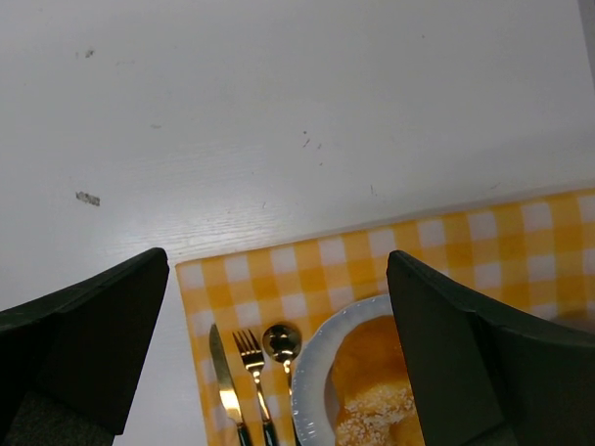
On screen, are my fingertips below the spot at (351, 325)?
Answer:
No.
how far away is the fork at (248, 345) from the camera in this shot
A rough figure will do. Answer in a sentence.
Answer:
The depth is 407 mm.
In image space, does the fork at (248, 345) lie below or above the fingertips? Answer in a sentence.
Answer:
The fork at (248, 345) appears below the fingertips in the image.
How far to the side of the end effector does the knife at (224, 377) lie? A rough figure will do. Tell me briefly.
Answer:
Probably 65 mm to the left.
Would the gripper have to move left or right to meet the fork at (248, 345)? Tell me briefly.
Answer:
Left, no doubt.
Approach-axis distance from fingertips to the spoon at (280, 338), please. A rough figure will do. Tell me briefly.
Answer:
71 mm along the approach axis.
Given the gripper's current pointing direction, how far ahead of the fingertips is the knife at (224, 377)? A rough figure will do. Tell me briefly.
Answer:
About 44 mm, forward only.
